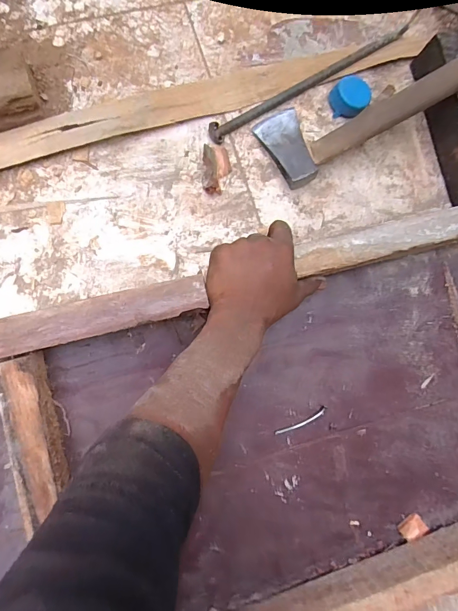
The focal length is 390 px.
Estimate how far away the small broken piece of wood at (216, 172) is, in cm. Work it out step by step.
Opposite edges: (216, 144), (216, 194)
True span: about 7.0 cm
Apparent span = 194 - 144 = 50 px
Depth = focal length * true span / apparent span = 390 * 7.0 / 50 = 54.6 cm
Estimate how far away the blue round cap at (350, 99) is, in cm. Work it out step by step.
Opposite edges: (328, 96), (371, 96)
True span: about 6.4 cm
Apparent span = 371 - 328 = 43 px
Depth = focal length * true span / apparent span = 390 * 6.4 / 43 = 58.0 cm
